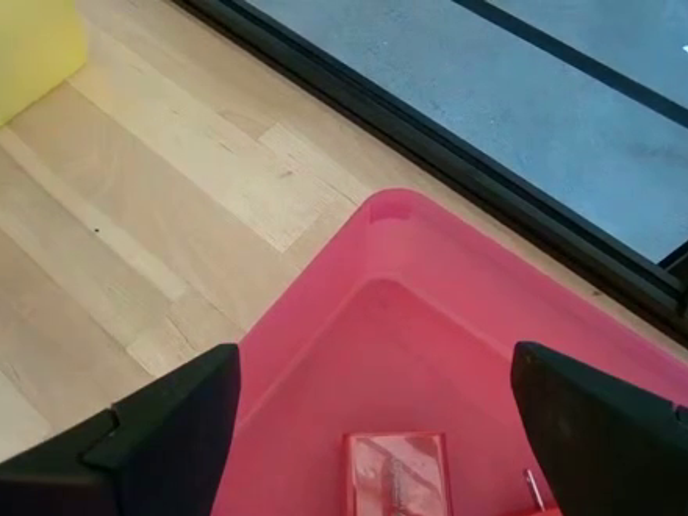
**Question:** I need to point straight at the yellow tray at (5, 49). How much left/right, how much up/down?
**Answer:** Left 19.8 centimetres; up 7.8 centimetres

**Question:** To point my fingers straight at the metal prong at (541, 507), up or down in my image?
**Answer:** Down

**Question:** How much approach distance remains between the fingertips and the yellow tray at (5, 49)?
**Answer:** 21.6 centimetres

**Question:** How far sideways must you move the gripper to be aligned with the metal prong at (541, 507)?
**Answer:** Right 8.4 centimetres

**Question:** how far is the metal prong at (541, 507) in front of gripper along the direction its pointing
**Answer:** 8.6 centimetres

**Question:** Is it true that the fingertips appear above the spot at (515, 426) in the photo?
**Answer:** Yes

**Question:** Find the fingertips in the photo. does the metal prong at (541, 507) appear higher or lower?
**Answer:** Lower

